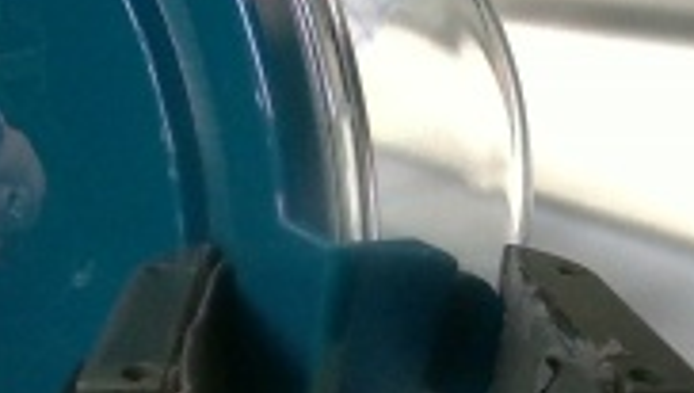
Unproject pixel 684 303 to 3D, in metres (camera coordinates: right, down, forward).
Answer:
(0.107, 0.035, 0.273)

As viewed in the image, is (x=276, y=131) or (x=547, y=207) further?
(x=547, y=207)

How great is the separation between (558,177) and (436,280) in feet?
0.760

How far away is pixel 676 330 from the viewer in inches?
10.53

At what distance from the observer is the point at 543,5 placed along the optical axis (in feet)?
1.228

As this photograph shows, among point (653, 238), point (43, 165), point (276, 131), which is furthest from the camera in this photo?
point (653, 238)

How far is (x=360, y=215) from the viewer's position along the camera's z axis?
9.2cm

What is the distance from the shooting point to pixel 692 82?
310mm

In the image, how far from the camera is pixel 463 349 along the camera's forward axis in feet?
0.329

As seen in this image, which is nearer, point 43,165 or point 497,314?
point 497,314

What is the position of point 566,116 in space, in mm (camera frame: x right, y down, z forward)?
(82, -30, 328)

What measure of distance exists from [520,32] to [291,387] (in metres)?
0.308

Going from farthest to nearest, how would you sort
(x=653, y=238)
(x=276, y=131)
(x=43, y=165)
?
1. (x=653, y=238)
2. (x=43, y=165)
3. (x=276, y=131)

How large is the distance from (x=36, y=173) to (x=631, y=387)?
125mm

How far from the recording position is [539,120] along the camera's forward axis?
13.18 inches

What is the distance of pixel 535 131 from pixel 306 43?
0.254 meters

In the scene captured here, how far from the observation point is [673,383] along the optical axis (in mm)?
73

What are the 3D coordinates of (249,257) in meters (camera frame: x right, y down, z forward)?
(-0.011, 0.007, 0.092)

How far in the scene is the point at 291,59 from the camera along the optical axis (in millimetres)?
89

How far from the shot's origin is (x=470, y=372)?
0.334 ft

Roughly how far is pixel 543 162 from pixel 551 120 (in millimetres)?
21

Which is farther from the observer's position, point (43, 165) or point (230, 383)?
point (43, 165)
